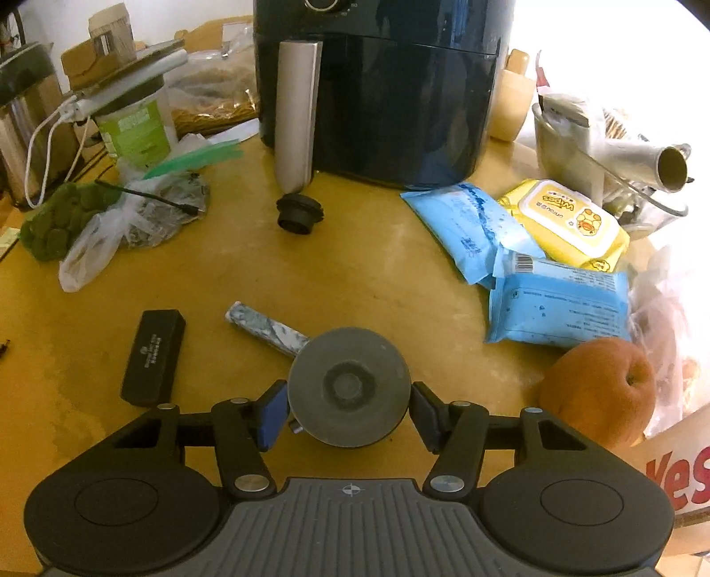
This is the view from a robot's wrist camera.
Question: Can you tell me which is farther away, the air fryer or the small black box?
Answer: air fryer

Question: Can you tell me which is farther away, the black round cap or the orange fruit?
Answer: black round cap

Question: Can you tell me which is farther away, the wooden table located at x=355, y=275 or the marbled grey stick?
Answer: wooden table

